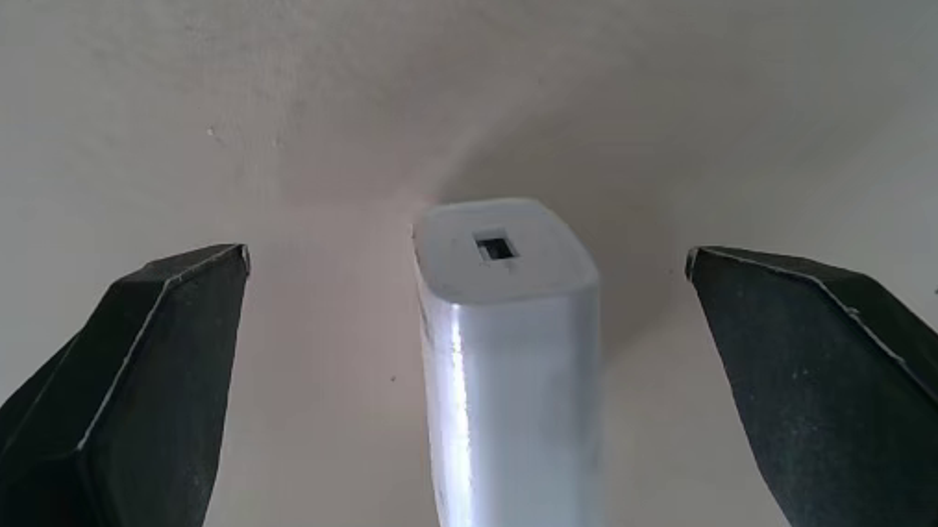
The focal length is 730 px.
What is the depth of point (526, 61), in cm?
12.4
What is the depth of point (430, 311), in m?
0.096
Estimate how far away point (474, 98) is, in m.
0.125
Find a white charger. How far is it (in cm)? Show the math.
Position in the image: (507, 276)
Endpoints: (428, 398), (597, 384)
Size in pixels = √((597 − 428)² + (398 − 384)²) = 170 px
Real size ≈ 2.4 cm
Depth = focal length × real size ÷ size in pixels = 730 × 2.4 ÷ 170 = 10.3 cm
